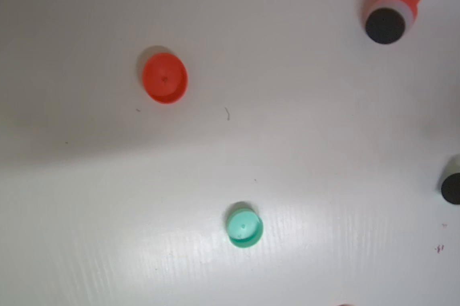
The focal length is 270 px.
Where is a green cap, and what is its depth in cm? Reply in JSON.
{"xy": [243, 225], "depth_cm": 19.4}
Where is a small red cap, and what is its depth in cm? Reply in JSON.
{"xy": [165, 77], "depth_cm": 16.1}
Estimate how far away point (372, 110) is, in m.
0.19
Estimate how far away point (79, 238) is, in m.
0.18
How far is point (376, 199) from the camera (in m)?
0.21
